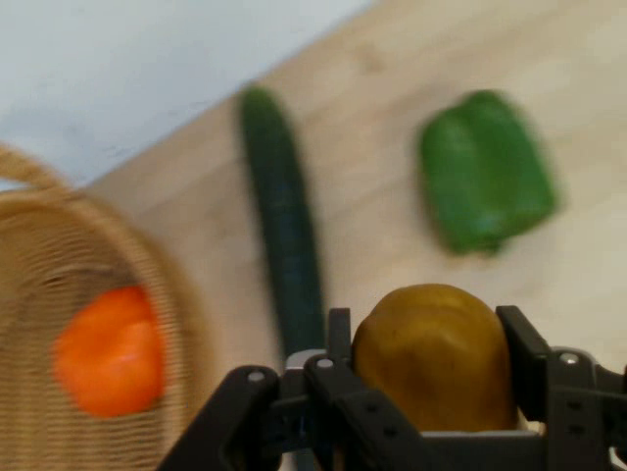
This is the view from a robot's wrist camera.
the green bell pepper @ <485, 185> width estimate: 6 centimeters.
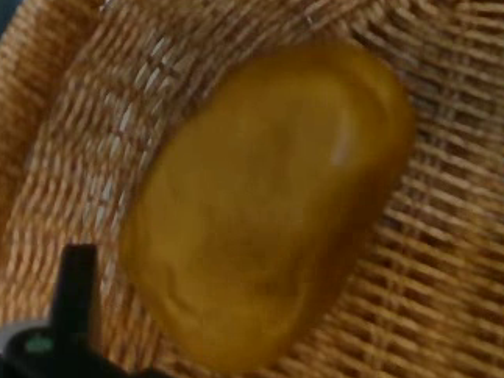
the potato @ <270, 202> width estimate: 6 centimeters.
